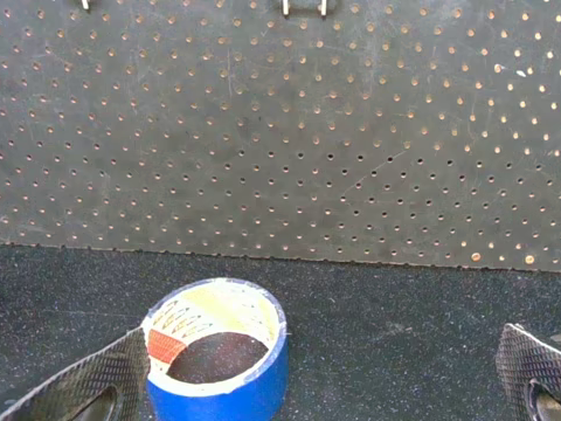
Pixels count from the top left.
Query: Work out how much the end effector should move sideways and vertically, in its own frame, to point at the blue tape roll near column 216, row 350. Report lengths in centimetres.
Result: It's 8.1 centimetres to the left and 14.5 centimetres down.
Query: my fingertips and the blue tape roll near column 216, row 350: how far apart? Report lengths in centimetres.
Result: Close to 20.7 centimetres.
